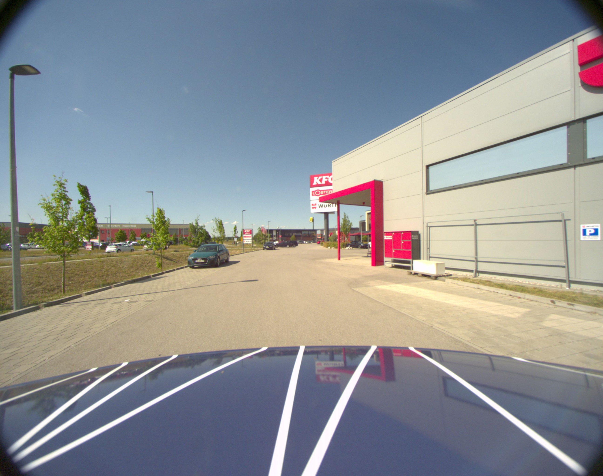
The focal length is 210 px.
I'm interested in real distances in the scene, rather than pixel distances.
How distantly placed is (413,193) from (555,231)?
4420mm

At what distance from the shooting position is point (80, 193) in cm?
2040

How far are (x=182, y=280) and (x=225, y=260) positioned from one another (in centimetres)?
532

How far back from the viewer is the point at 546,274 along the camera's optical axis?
599 cm

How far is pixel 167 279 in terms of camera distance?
10029 mm

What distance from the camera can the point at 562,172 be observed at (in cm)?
567

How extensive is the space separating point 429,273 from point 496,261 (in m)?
2.00

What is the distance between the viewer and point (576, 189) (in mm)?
5503

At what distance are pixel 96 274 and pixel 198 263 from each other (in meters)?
8.78

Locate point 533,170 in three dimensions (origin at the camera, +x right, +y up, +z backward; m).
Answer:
(6.75, 2.03, -6.18)

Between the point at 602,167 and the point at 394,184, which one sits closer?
the point at 602,167

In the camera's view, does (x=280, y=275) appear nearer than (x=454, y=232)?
No

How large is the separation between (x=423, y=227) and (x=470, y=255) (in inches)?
78.9

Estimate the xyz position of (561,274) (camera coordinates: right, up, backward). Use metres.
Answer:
(7.05, -0.92, -5.76)

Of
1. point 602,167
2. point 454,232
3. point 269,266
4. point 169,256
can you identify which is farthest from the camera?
point 169,256

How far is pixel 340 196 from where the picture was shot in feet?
41.3

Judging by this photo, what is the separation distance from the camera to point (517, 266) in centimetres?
652

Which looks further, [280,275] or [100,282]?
[100,282]

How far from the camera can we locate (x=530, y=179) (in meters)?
6.22

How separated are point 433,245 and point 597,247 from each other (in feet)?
13.0

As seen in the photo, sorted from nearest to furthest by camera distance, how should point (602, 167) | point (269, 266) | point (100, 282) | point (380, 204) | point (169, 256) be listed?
point (602, 167)
point (380, 204)
point (269, 266)
point (100, 282)
point (169, 256)

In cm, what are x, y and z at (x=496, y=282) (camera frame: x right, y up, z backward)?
(637, -139, -695)

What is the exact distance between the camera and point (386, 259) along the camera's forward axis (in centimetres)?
993
